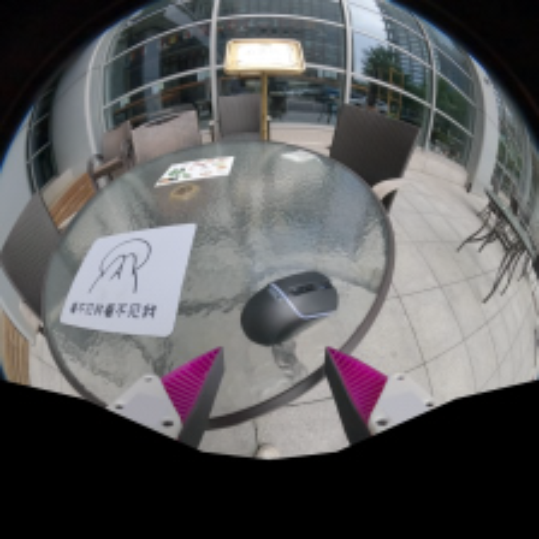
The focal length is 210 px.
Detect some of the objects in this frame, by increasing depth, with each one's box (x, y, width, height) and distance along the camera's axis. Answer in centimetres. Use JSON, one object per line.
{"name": "black computer mouse", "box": [241, 272, 96, 74], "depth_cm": 21.1}
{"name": "white paper", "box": [60, 224, 135, 113], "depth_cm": 27.2}
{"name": "dark metal table", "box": [43, 142, 352, 286], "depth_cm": 38.3}
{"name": "white paper", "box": [154, 156, 79, 32], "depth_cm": 53.0}
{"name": "white paper", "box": [282, 149, 38, 15], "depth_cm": 58.1}
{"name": "brown wicker chair", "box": [330, 106, 89, 106], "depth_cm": 89.0}
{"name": "brown wicker chair", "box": [132, 111, 70, 53], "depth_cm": 111.3}
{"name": "brown wicker chair", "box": [209, 94, 53, 48], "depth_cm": 199.0}
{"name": "brown wicker chair", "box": [87, 120, 45, 70], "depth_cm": 200.4}

